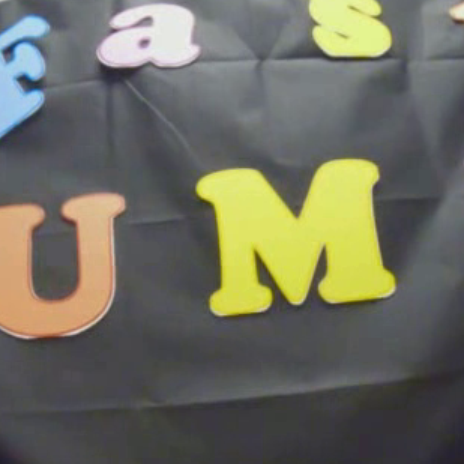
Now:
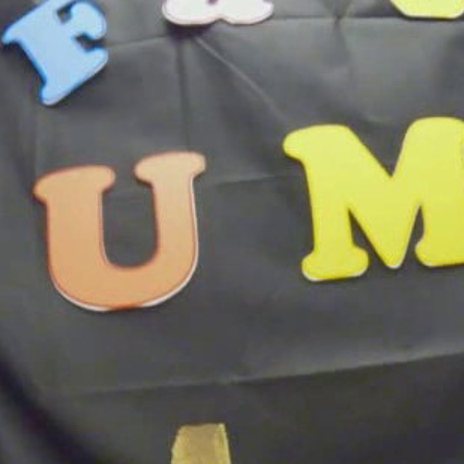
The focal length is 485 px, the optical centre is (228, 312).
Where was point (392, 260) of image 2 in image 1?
[295, 297]
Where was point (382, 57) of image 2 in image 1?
[299, 99]
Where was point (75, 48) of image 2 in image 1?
[16, 89]
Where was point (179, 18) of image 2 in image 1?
[111, 61]
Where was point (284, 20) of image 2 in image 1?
[209, 63]
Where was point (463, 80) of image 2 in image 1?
[378, 120]
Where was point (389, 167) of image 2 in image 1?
[296, 209]
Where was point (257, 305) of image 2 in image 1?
[169, 337]
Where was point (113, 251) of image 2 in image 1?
[39, 284]
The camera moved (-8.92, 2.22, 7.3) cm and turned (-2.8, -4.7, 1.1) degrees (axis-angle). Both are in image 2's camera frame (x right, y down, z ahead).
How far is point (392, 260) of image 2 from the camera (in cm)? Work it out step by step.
In image 1: (295, 297)
Lens distortion: too large to triangulate
Estimated depth ≈ 77.2 cm
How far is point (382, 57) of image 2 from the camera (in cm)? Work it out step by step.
In image 1: (299, 99)
Lens distortion: too large to triangulate
Estimated depth ≈ 76.1 cm
